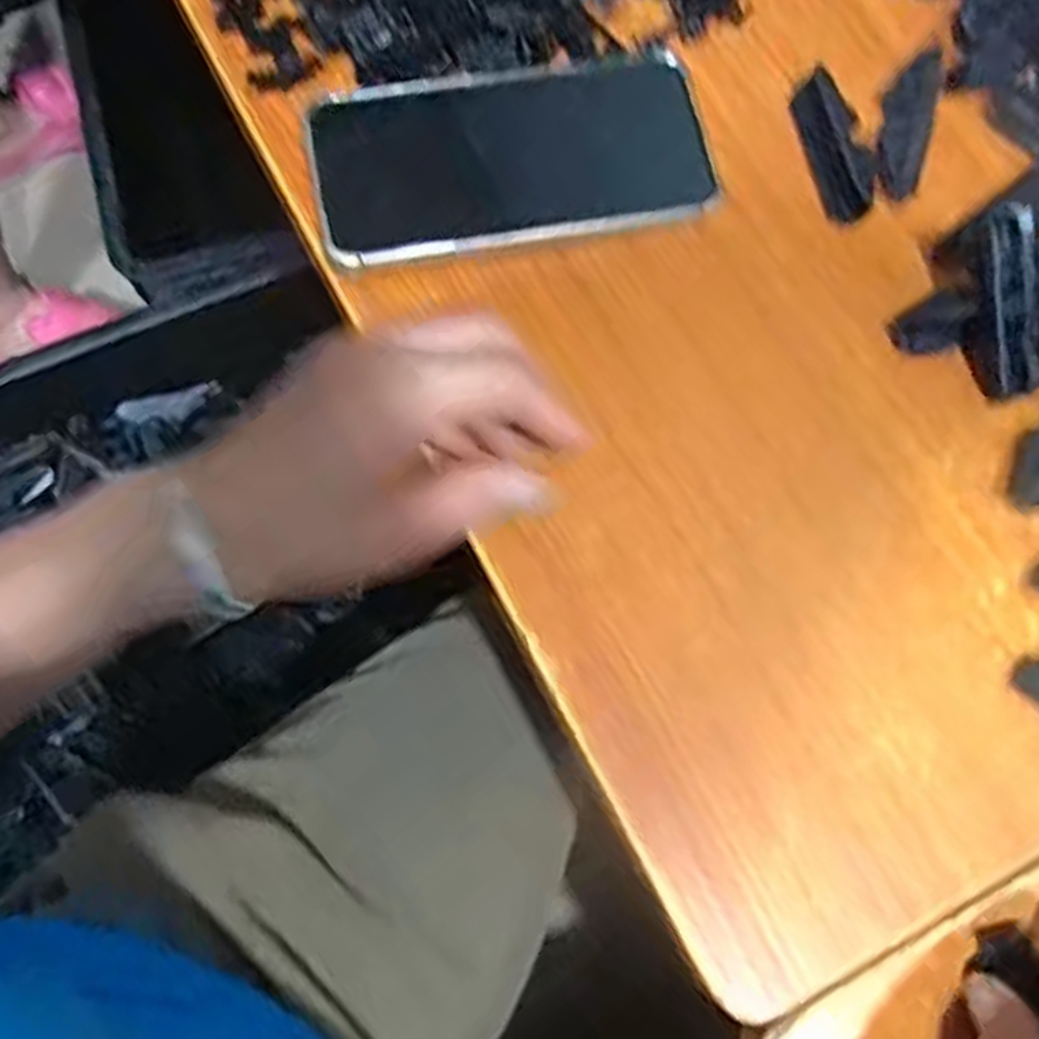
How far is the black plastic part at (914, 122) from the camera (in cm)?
43.2
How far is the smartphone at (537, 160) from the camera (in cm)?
42.0
